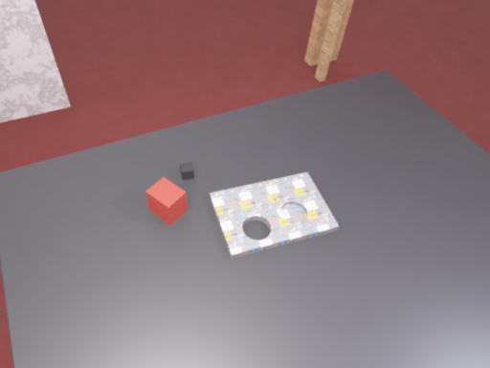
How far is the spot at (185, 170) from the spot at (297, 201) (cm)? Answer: 20.9
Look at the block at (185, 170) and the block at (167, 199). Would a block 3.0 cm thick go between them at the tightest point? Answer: yes
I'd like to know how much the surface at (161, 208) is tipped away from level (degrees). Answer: 89
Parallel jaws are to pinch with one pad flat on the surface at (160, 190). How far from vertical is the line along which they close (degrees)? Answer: 0
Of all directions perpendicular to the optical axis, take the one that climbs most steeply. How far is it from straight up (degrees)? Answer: 50
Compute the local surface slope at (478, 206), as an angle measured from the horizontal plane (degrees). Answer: 0
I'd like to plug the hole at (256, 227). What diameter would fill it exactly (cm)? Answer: 4.9
